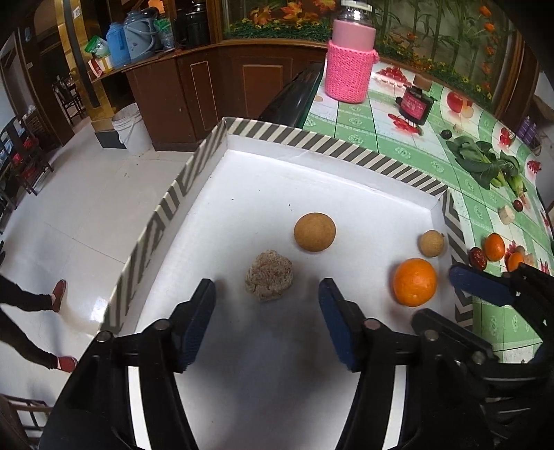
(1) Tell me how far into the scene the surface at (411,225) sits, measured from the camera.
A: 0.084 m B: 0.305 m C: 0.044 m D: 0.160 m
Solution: D: 0.160 m
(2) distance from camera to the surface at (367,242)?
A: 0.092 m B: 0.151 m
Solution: B: 0.151 m
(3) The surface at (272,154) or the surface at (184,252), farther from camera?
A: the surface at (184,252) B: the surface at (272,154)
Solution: B: the surface at (272,154)
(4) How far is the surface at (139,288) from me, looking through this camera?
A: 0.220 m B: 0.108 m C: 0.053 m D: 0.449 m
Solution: B: 0.108 m
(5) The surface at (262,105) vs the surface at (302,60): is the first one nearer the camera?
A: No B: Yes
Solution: A: No
